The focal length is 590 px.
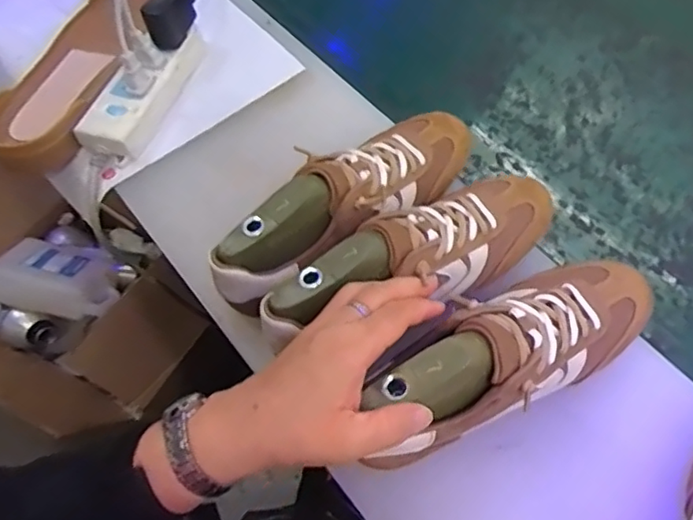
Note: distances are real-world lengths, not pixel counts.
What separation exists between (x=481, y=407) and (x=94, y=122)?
44.3cm

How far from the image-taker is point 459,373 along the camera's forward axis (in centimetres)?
35.8

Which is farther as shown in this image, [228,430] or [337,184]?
[337,184]

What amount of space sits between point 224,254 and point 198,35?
324mm

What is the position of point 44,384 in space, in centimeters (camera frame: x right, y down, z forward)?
(-53.4, 22.0, 118.2)

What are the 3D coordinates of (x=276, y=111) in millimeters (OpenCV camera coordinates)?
(-67, -153, 607)

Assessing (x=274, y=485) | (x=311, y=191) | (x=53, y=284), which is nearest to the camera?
(x=311, y=191)

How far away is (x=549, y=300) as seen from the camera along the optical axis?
1.330 ft

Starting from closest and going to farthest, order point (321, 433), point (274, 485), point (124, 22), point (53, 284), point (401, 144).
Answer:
point (321, 433), point (401, 144), point (124, 22), point (274, 485), point (53, 284)

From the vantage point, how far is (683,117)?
1.923ft

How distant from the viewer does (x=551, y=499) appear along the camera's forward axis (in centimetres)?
39.4

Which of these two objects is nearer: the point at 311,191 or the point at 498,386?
the point at 498,386

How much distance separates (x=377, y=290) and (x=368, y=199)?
0.088 metres

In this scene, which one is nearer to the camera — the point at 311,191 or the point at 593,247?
the point at 311,191

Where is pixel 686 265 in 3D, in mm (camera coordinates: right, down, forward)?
(321, 6, 510)

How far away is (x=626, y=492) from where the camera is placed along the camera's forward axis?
0.383 meters

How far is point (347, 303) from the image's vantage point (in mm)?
378

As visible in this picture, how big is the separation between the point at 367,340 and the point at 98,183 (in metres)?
0.353

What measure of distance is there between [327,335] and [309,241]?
0.374ft

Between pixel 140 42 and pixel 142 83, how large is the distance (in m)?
0.039

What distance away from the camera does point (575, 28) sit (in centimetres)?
68.2

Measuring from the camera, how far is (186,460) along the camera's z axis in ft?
1.116

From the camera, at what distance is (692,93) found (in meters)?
0.601
